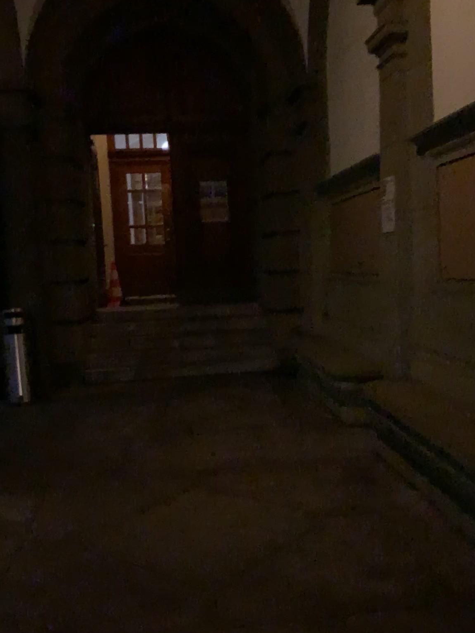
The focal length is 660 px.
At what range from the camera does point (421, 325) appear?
190 inches

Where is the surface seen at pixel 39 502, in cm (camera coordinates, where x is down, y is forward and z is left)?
(113, 408, 120)

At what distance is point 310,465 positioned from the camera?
449cm

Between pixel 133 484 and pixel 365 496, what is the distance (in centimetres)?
149

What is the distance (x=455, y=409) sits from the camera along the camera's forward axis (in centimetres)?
387

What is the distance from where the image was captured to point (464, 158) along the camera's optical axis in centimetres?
405

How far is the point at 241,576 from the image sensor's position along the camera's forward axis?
3033mm

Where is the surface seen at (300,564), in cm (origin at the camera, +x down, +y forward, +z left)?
(116, 313, -30)

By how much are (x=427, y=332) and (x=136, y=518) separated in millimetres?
2384

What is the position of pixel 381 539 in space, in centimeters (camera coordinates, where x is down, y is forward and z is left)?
(111, 334, -72)

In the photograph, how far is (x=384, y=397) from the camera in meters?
4.23

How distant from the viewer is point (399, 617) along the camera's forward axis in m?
2.64

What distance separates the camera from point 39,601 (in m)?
2.93

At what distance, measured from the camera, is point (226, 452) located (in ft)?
15.9
